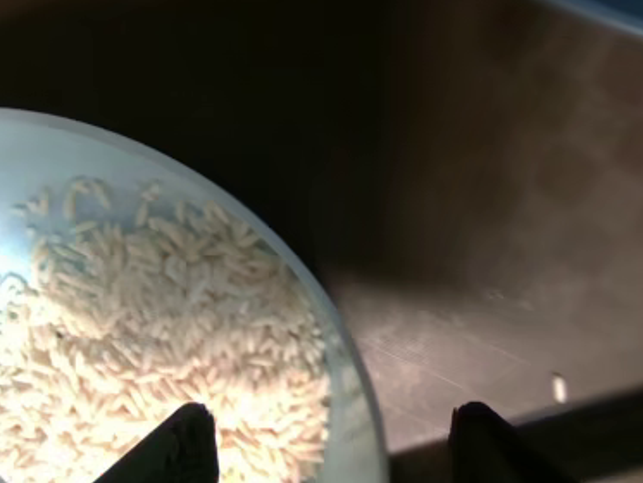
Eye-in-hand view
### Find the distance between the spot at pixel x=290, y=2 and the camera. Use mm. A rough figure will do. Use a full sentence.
Looking through the camera, the spot at pixel x=290, y=2 is about 115 mm away.

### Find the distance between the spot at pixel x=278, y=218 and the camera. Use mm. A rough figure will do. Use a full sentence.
Looking through the camera, the spot at pixel x=278, y=218 is about 126 mm away.

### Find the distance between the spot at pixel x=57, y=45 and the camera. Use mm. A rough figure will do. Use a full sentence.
Looking through the camera, the spot at pixel x=57, y=45 is about 120 mm away.

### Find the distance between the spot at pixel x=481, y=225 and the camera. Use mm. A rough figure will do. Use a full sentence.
Looking through the camera, the spot at pixel x=481, y=225 is about 125 mm away.

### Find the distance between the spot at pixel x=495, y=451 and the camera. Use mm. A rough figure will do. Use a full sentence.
Looking through the camera, the spot at pixel x=495, y=451 is about 75 mm away.

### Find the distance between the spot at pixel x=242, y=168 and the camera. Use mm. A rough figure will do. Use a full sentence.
Looking through the camera, the spot at pixel x=242, y=168 is about 124 mm away.

